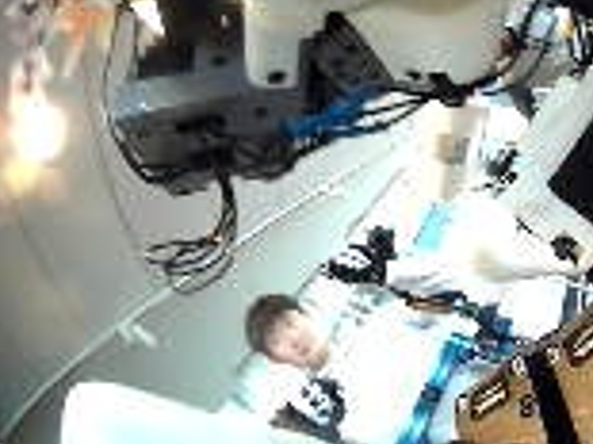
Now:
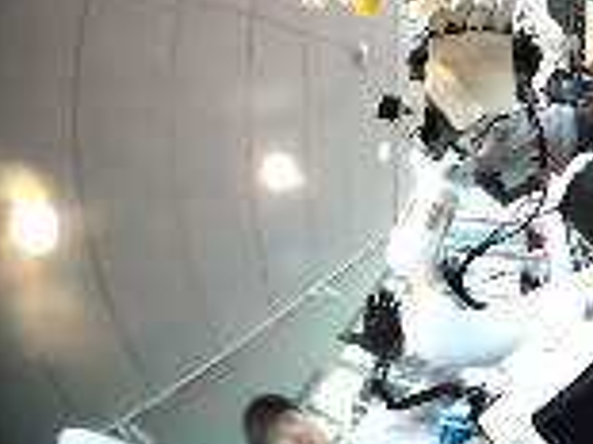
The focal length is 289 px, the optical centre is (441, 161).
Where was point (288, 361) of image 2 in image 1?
[293, 256]
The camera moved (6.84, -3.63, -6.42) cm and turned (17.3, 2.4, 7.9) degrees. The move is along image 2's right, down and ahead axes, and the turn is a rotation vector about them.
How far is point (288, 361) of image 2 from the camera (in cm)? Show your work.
Same point in image 1: (293, 256)
Lens distortion: too large to triangulate
Estimated depth ≈ 195.9 cm
